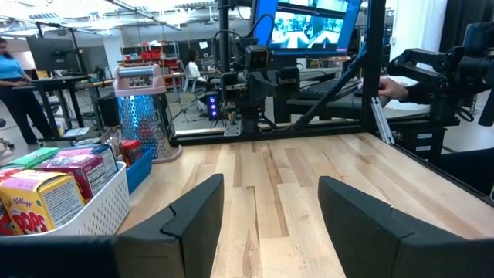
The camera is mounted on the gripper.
The horizontal offset in the image from the tool tip to the pink box @ x=77, y=167 is 229 millimetres left.
Taken left-right from the claw, the yellow cereal box @ x=35, y=205 is located 248 millimetres left.
Moving straight along its axis, the tool tip reaches the level of the pink box @ x=77, y=167 after 187 millimetres.
Ignoring sideways offset, the yellow cereal box @ x=35, y=205 is ahead of the fingertips along the gripper's pointing direction by 136 millimetres.
